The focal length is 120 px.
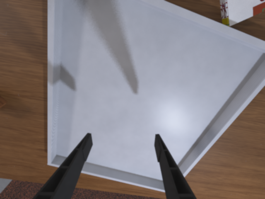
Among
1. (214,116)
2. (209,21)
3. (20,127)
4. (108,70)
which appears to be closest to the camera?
(209,21)

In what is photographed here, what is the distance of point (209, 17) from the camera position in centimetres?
14.0

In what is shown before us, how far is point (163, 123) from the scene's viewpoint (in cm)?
20.6

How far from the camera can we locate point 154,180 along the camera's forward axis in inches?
10.88

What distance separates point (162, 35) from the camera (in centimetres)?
14.8

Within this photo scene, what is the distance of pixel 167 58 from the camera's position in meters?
0.160

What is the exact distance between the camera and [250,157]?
238mm

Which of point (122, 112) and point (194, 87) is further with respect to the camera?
point (122, 112)

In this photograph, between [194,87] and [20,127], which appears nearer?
[194,87]

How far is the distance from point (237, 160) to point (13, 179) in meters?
0.518

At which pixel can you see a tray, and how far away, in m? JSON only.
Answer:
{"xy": [143, 84], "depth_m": 0.177}

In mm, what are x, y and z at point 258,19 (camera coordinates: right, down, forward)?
(143, -92, 139)

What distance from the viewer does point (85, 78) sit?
177 millimetres

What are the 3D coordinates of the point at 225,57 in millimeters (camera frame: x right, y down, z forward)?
(119, -53, 156)

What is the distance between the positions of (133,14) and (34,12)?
0.118 metres

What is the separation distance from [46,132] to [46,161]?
0.087 meters

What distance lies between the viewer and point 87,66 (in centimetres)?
16.9

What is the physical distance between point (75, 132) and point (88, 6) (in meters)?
0.194
